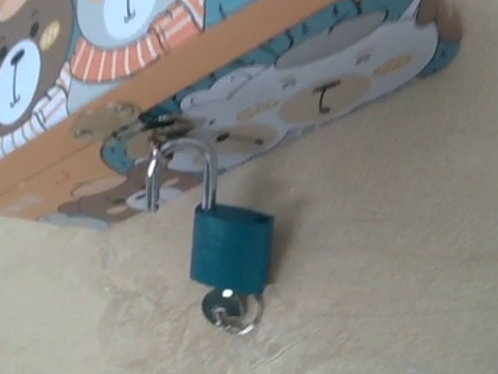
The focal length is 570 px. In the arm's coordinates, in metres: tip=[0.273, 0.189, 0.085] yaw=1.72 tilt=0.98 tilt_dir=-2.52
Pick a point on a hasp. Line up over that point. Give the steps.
Hasp: pixel (119, 127)
Where the gripper would land: (433, 332)
Gap right in the image ≈ -0.060 m
Gap up in the image ≈ 0.051 m
Image right, in the arm's axes = (cos(yaw), sin(yaw)) = (cos(1.72), sin(1.72)) = (-0.149, 0.989)
Image up, in the arm's axes = (-sin(yaw), cos(yaw)) = (-0.989, -0.149)
Move = gap right × image right + gap up × image up = -0.060 × (-0.149, 0.989) + 0.051 × (-0.989, -0.149) = (-0.041, -0.067) m
Target = tip + move = (0.273, 0.189) + (-0.041, -0.067) = (0.232, 0.122) m
Length of the move = √((-0.041)² + (-0.067)²) = 0.079 m
Lined up to begin with (within 0.02 m)? 0.079 ≥ 0.02, so no
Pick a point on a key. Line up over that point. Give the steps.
Key: pixel (231, 312)
Where the gripper would land: (433, 332)
Gap right in the image ≈ -0.064 m
Gap up in the image ≈ 0.007 m
Image right, in the arm's axes = (cos(yaw), sin(yaw)) = (cos(1.72), sin(1.72)) = (-0.149, 0.989)
Image up, in the arm's axes = (-sin(yaw), cos(yaw)) = (-0.989, -0.149)
Move = gap right × image right + gap up × image up = -0.064 × (-0.149, 0.989) + 0.007 × (-0.989, -0.149) = (0.003, -0.064) m
Target = tip + move = (0.273, 0.189) + (0.003, -0.064) = (0.276, 0.125) m
Length of the move = √(0.003² + (-0.064)²) = 0.064 m
Lined up to begin with (within 0.02 m)? 0.064 ≥ 0.02, so no
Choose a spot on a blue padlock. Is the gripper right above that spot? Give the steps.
Blue padlock: pixel (231, 244)
Where the gripper would land: (433, 332)
Gap right in the image ≈ -0.053 m
Gap up in the image ≈ 0.025 m
Image right, in the arm's axes = (cos(yaw), sin(yaw)) = (cos(1.72), sin(1.72)) = (-0.149, 0.989)
Image up, in the arm's axes = (-sin(yaw), cos(yaw)) = (-0.989, -0.149)
Move = gap right × image right + gap up × image up = -0.053 × (-0.149, 0.989) + 0.025 × (-0.989, -0.149) = (-0.017, -0.056) m
Target = tip + move = (0.273, 0.189) + (-0.017, -0.056) = (0.256, 0.133) m
Length of the move = √((-0.017)² + (-0.056)²) = 0.059 m
Lined up (within 0.02 m)? 0.059 ≥ 0.02, so no
